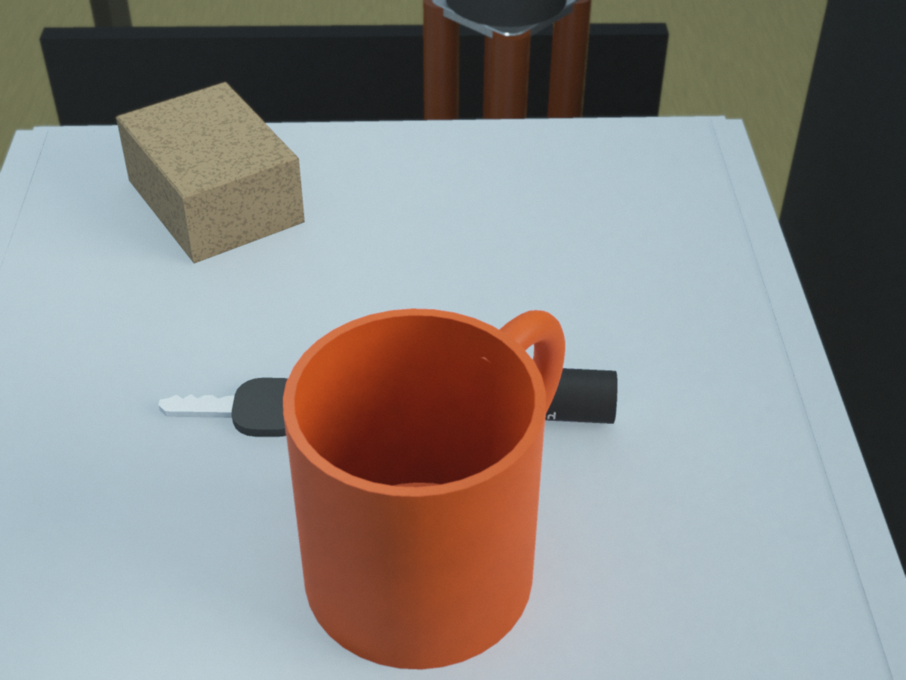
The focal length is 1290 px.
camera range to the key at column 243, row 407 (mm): 445
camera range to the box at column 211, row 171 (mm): 497
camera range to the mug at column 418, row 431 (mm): 404
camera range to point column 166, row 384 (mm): 458
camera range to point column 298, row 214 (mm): 522
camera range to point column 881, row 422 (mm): 1004
